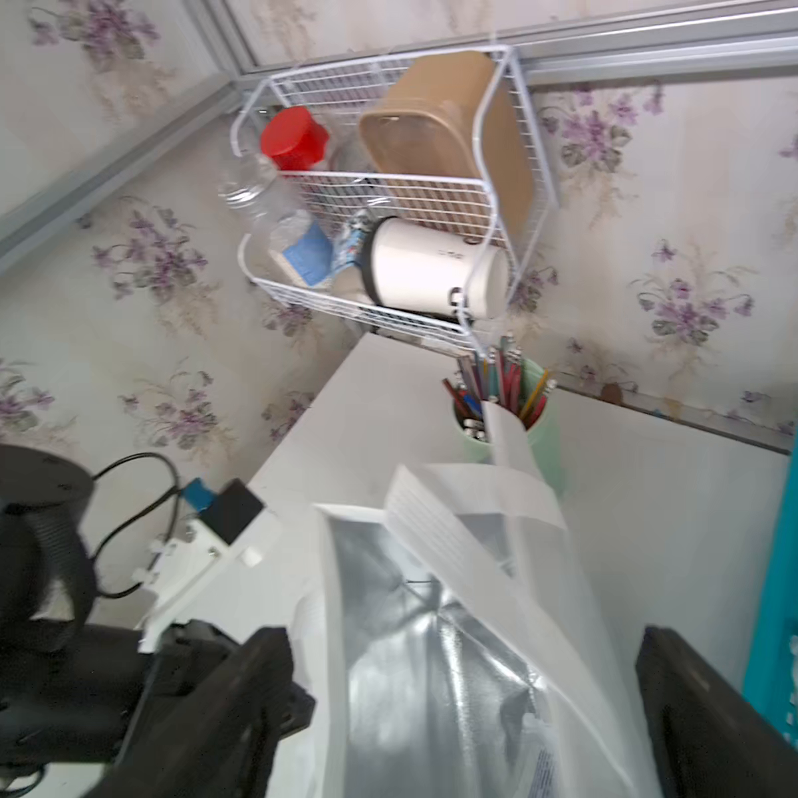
whats the distance gripper tips -> the pencil cup
I need it in inches. Leave out the unit. -> 13.8
